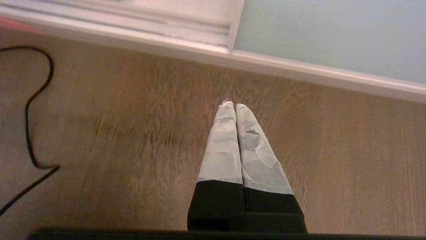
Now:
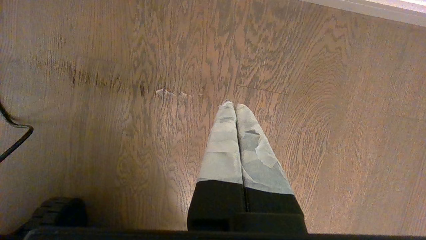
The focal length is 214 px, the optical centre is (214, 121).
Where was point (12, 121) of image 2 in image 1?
[38, 165]
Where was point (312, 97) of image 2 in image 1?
[288, 143]
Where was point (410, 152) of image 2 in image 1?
[380, 189]
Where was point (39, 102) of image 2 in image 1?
[64, 149]
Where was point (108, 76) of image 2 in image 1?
[125, 127]
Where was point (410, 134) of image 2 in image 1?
[375, 173]
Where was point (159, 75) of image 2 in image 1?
[166, 127]
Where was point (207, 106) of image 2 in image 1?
[204, 151]
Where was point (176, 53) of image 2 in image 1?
[180, 110]
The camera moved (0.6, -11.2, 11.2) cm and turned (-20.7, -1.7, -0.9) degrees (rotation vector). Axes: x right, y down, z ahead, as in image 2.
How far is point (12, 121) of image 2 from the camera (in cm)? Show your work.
Same point in image 1: (38, 165)
Lens distortion: small
With the camera's turn undone = (38, 165) rotated by (20.7, 1.7, 0.9) degrees = (49, 84)
Shift in x = 49 − 12 = 37 px
Pixels from centre = 49 − 214 = -165 px
Depth = (focal length × move right − pixels from centre × move ahead) / shift = (214 × 0.6 − (-165) × 11.2) / 37 = (128.4 − (-1848)) / 37 = 1976.4 / 37 = 53.4 cm
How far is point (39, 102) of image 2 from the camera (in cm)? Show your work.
Same point in image 1: (64, 149)
Lens distortion: small
With the camera's turn undone = (64, 149) rotated by (20.7, 1.7, 0.9) degrees = (71, 68)
Shift in y = 68 − 102 = -34 px
Pixels from centre = 68 − 121 = -53 px
Depth = (focal length × move down − pixels from centre × move ahead) / shift = (214 × (-11.2) − (-53) × 11.2) / (-34) = (-2396.8 − (-593.6)) / (-34) = -1803.2 / (-34) = 53.0 cm
